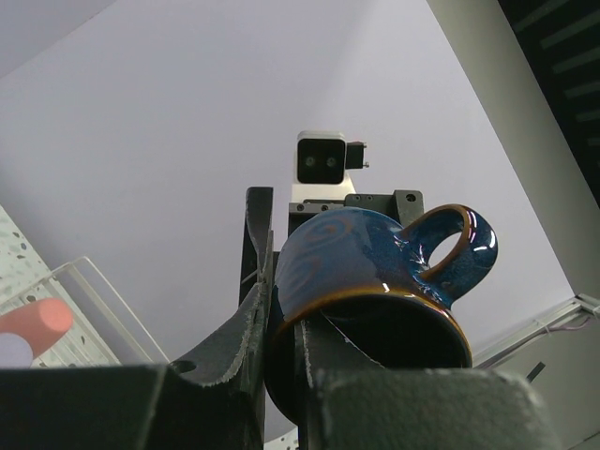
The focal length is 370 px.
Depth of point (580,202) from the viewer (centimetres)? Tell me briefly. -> Relative to the camera, point (580,202) sits at a depth of 234.4 cm.
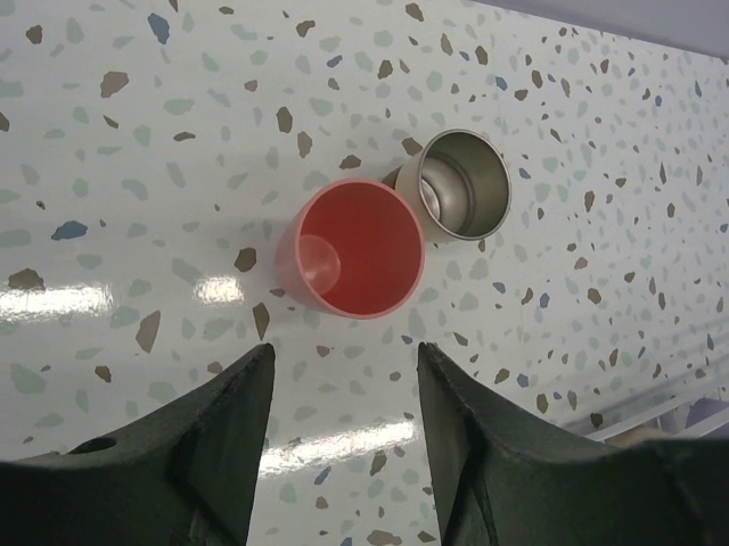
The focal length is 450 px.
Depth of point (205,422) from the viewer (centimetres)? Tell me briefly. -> Relative to the camera, point (205,422) sits at a depth of 8.4 cm.
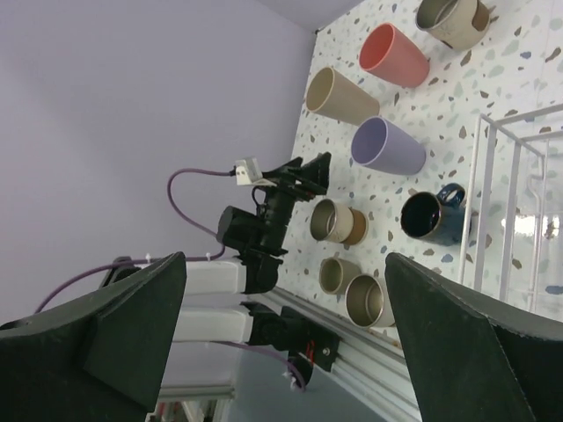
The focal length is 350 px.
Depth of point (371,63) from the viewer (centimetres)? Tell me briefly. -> Relative to the camera, point (371,63) sits at a depth of 58.9 cm.
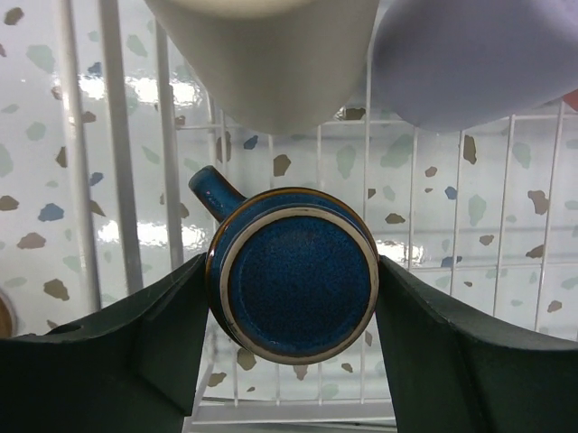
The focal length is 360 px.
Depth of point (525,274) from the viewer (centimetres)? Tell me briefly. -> Relative to the camera, point (525,274) sits at a depth of 25.2 cm.
